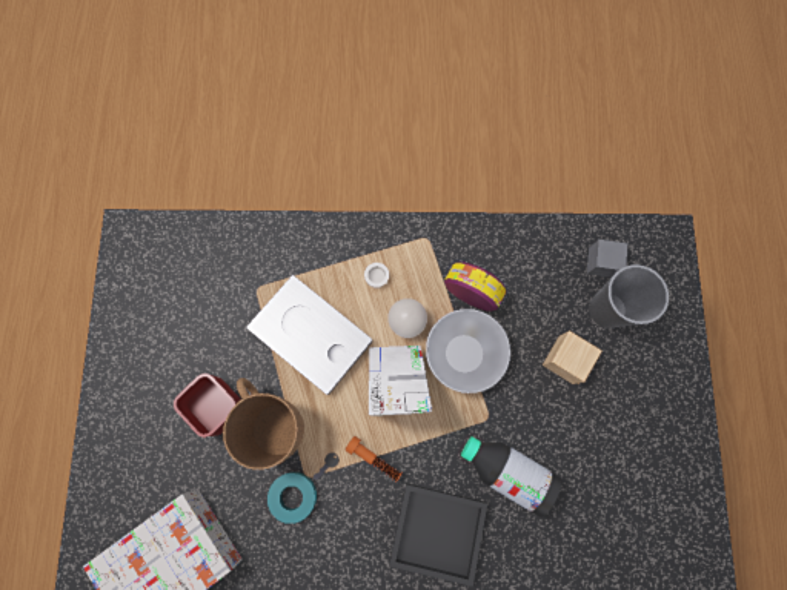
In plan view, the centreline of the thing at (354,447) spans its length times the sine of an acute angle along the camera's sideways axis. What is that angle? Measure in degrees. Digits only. 57
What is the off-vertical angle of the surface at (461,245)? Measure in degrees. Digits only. 90
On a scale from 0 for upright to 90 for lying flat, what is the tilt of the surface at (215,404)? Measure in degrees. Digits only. 90
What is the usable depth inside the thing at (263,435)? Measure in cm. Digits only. 11.1
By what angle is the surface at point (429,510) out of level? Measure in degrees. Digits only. 0
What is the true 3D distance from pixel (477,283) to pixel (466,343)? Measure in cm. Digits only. 10.8
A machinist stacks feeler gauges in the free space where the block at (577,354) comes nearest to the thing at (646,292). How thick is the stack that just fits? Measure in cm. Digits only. 4.1
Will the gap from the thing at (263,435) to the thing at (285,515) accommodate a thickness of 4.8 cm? No.
